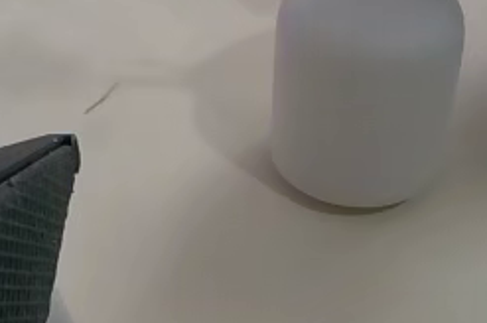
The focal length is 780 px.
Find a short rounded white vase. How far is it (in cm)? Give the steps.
Pixel: (369, 34)
Endpoints: (274, 63), (454, 94)
Apparent size = sqrt((454 - 274)^2 + (94 - 63)^2) = 183 px
Physical size: about 6.8 cm
Distance from the camera = focal length * physical size / apparent size = 780 * 6.8 / 183 = 29.0 cm
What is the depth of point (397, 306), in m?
0.272
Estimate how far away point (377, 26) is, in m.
0.268
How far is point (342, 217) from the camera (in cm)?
30.6
